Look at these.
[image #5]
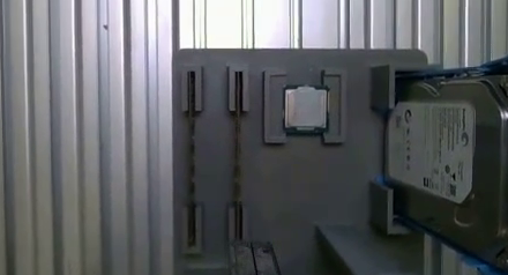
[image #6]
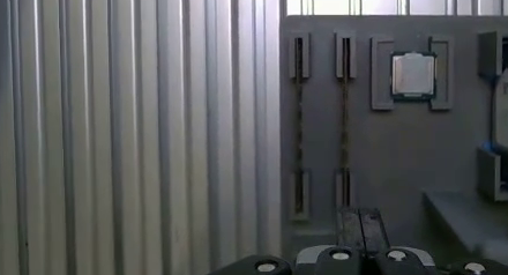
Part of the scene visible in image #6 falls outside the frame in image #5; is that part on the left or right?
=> left
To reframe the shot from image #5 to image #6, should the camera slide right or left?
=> left
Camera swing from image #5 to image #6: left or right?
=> left
